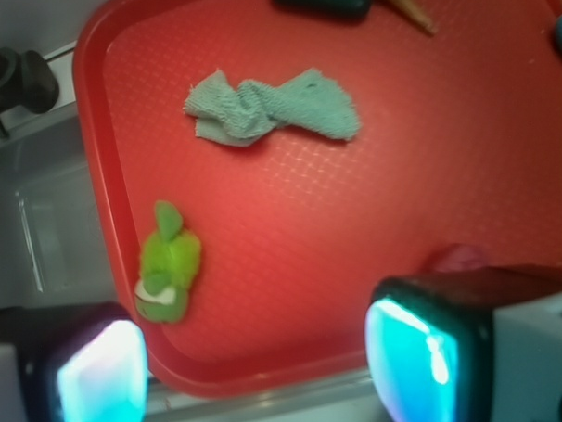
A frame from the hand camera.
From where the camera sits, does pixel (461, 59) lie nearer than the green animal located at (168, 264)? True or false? false
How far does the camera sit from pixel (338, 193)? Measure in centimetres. 20.2 cm
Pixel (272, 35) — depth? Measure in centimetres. 21.2 cm
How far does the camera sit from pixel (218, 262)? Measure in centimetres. 20.2 cm
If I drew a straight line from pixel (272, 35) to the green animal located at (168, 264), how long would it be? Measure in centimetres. 17.0 cm
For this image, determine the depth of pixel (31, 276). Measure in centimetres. 21.7 cm
